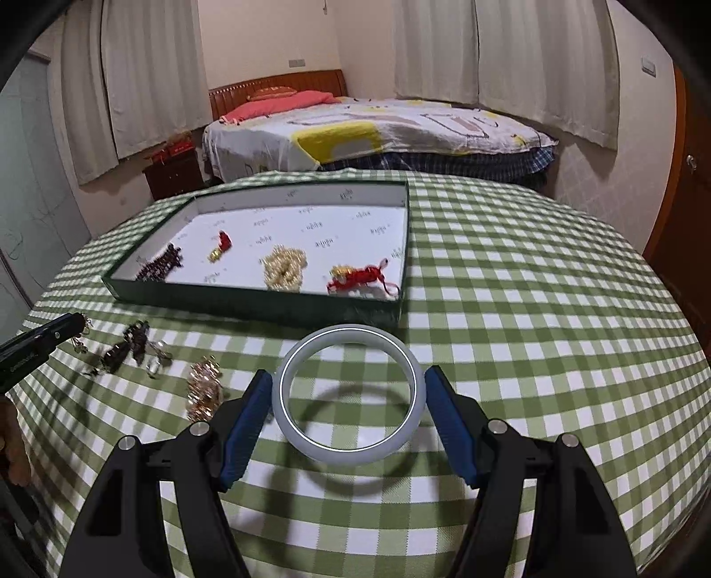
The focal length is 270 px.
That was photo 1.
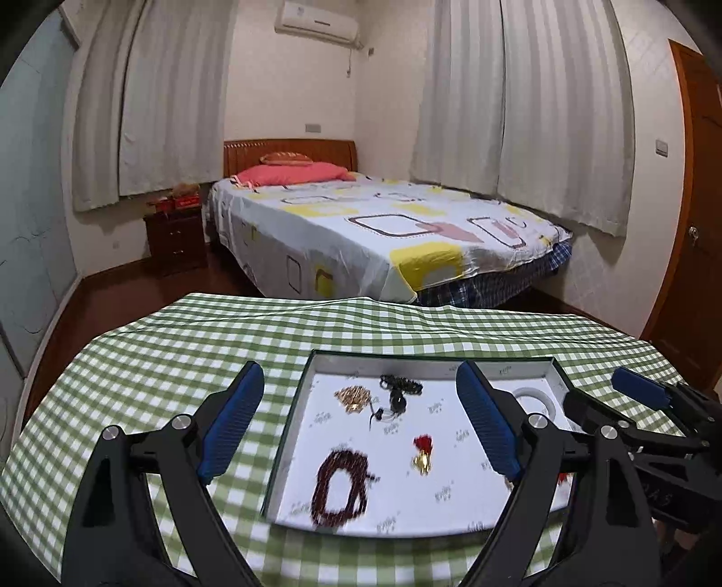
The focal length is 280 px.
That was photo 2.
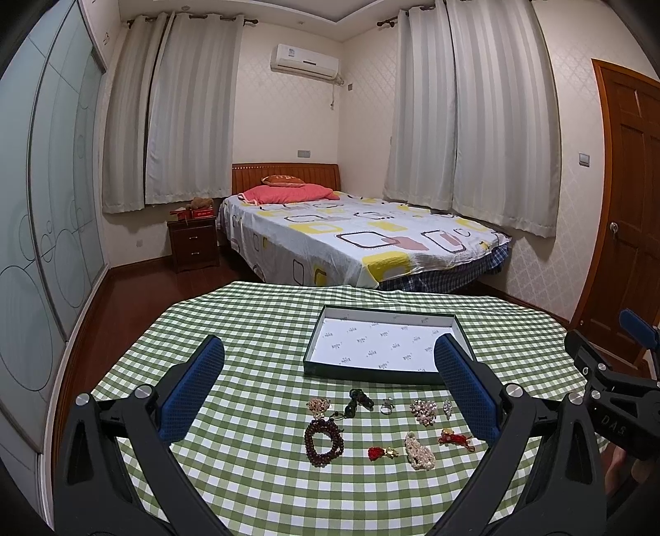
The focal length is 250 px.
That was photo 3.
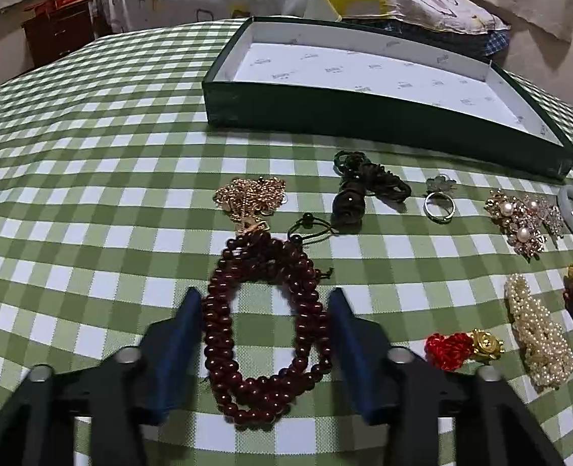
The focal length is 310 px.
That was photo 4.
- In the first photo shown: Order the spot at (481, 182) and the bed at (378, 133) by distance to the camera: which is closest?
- The spot at (481, 182).
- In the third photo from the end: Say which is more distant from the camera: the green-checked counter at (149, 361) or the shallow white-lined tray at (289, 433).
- The green-checked counter.
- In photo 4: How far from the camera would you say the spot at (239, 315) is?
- 12.3 cm.
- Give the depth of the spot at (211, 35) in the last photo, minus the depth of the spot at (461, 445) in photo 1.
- 27.3 cm.
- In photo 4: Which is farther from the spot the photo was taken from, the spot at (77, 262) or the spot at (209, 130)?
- The spot at (209, 130).
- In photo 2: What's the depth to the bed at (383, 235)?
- 64.9 cm.
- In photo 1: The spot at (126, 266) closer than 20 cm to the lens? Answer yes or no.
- No.
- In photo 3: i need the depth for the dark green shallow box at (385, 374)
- 39.7 cm.
